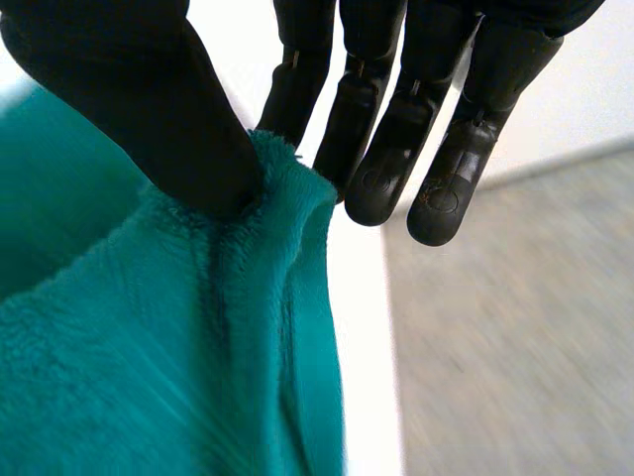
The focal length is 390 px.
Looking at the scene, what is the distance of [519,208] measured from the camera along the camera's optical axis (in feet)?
2.419

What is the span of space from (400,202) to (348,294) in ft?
1.253

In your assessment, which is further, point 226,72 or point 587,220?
point 587,220

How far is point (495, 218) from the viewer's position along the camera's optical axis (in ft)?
2.454

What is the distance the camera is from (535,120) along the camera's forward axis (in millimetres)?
664

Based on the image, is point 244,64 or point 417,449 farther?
point 417,449

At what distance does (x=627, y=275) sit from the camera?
1.896 feet

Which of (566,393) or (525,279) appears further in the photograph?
(525,279)

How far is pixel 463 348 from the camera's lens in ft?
2.048

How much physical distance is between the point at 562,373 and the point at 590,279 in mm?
161

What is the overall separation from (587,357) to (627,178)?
1.133 feet

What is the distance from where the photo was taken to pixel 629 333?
0.531 m

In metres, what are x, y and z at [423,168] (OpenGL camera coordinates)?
(0.212, 0.128, -0.753)

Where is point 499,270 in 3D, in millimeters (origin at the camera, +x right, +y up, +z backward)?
(326, -62, -680)

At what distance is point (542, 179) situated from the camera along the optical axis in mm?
752

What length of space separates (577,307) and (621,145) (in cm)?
33.1

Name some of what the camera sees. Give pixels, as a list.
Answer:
- cloth (149, 346)

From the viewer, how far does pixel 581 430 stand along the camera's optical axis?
491 mm
